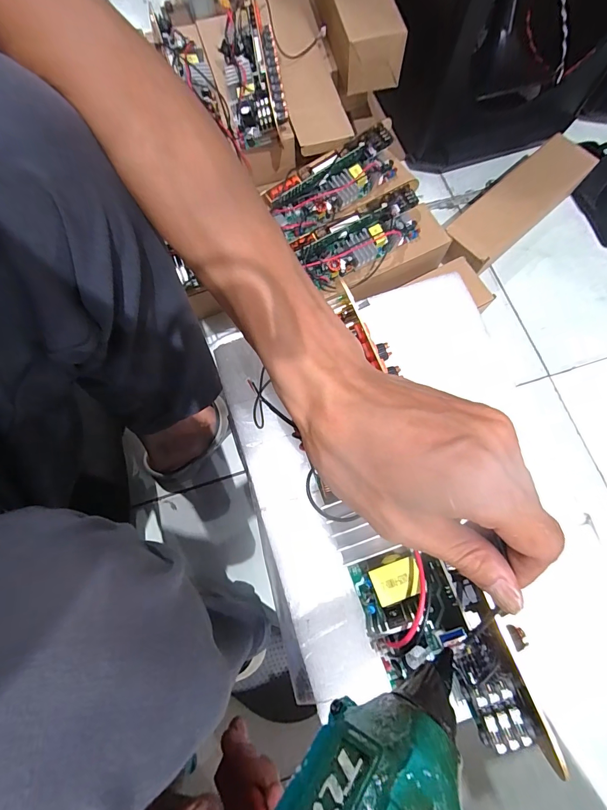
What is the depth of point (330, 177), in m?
0.575
